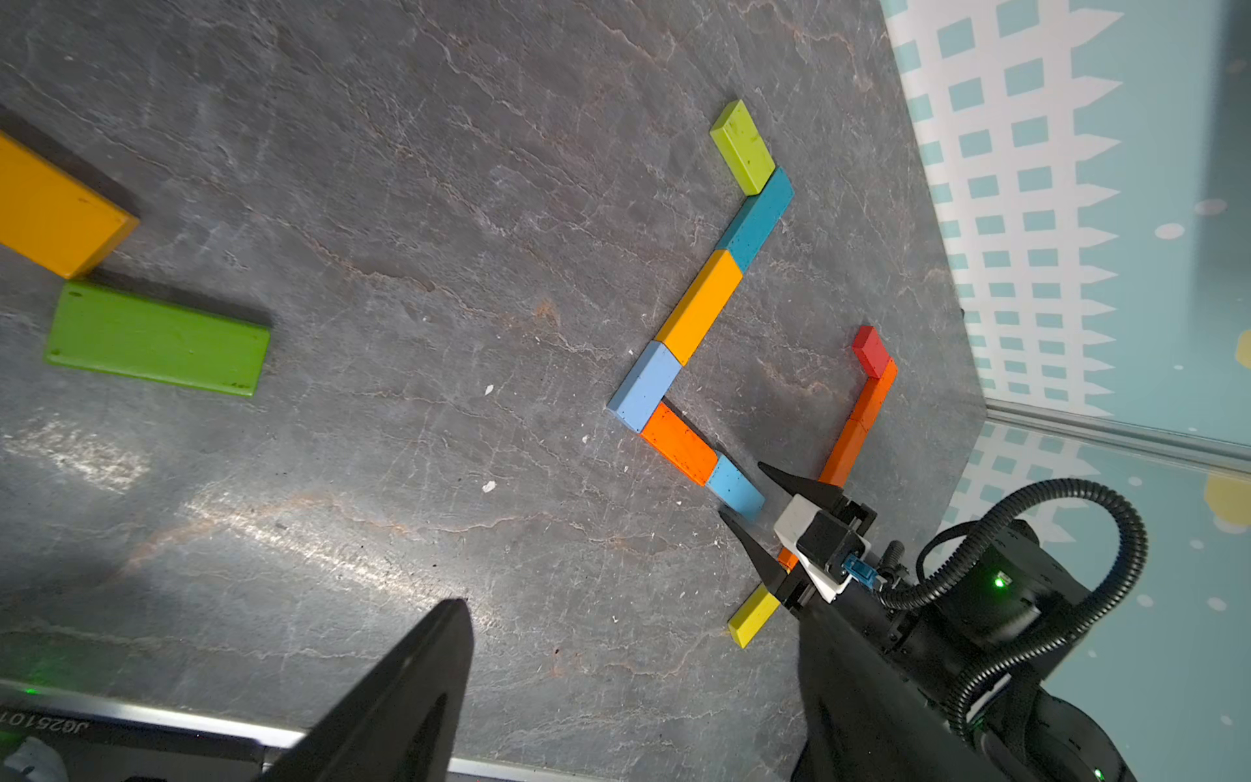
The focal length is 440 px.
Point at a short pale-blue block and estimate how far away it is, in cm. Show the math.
Pixel: (653, 373)
Edge pixels: (622, 421), (668, 350)
Apparent size = sqrt((668 - 622)^2 + (421 - 350)^2) = 85 px
Actual size: about 6.0 cm
Depth = focal length * actual size / apparent size = 440 * 6.0 / 85 = 31.1 cm
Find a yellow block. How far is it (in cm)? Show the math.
Pixel: (701, 305)
Edge pixels: (670, 350), (732, 258)
Apparent size = sqrt((732 - 670)^2 + (350 - 258)^2) = 111 px
Actual size: about 8.8 cm
Depth = focal length * actual size / apparent size = 440 * 8.8 / 111 = 34.9 cm
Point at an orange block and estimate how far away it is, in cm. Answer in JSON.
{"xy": [666, 433], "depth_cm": 34.3}
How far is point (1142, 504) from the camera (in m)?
0.666
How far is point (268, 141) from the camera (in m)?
0.195
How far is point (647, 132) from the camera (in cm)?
30.5
